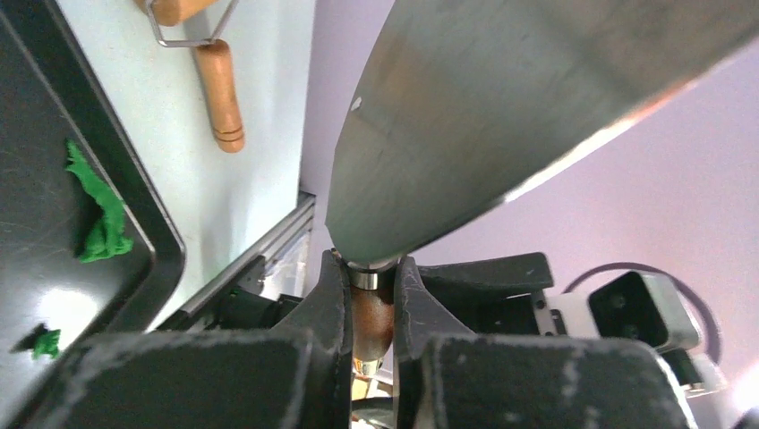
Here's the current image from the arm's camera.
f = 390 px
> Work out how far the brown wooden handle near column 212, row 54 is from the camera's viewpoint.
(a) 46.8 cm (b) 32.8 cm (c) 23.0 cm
b
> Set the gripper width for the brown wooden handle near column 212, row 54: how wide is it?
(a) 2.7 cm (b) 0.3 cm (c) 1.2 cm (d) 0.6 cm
a
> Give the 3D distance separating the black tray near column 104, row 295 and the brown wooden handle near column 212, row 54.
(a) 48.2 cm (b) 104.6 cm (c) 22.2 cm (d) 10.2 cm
c
